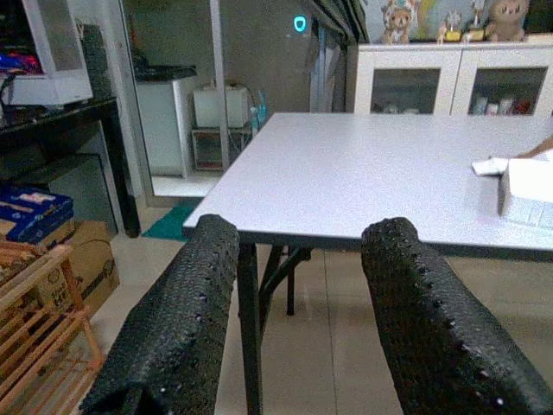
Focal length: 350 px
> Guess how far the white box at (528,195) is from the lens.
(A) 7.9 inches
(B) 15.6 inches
(B)
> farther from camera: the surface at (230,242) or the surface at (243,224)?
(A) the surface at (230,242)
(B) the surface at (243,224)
(B)
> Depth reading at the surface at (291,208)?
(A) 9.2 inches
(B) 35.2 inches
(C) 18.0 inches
(C)
